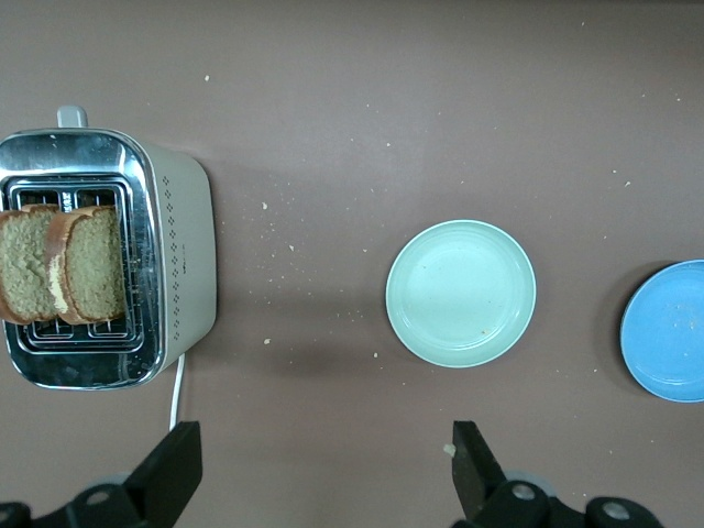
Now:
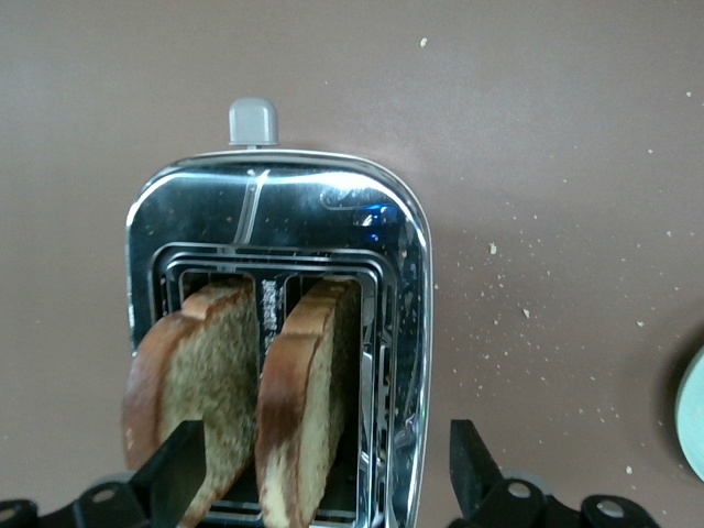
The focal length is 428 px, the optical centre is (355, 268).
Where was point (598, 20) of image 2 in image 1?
[309, 64]
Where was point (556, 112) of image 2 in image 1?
[292, 118]
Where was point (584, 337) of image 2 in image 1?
[331, 262]
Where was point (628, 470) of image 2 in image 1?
[375, 355]
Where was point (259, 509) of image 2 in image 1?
[71, 332]
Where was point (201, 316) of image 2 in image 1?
[27, 210]
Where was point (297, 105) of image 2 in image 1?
[131, 117]
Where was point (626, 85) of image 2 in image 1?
[332, 101]
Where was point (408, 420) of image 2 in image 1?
[145, 265]
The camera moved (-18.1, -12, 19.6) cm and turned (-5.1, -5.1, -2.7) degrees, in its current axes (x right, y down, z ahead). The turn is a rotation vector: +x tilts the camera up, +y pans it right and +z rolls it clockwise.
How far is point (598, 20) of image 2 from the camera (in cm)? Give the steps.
Same point in image 1: (309, 64)
Lens distortion: small
Corrected for the turn = (309, 64) rotated by (5.1, 5.1, 2.7) degrees = (357, 15)
Parallax in x = 357 - 598 = -241 px
Pixels from centre = 357 - 355 = 2 px
Depth = (focal length · move right - pixels from centre · move ahead) / parallax = (428 · (-18.1) - 2 · 19.6) / (-241) = (-7746.8 - 39.2) / (-241) = -7786 / (-241) = 32.3 cm
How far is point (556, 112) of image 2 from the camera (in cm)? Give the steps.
Same point in image 1: (292, 118)
Lens distortion: small
Corrected for the turn = (292, 118) rotated by (5.1, 5.1, 2.7) degrees = (337, 73)
Parallax in x = 337 - 556 = -219 px
Pixels from centre = 337 - 355 = -18 px
Depth = (focal length · move right - pixels from centre · move ahead) / parallax = (428 · (-18.1) - (-18) · 19.6) / (-219) = (-7746.8 - (-352.8)) / (-219) = -7394 / (-219) = 33.8 cm
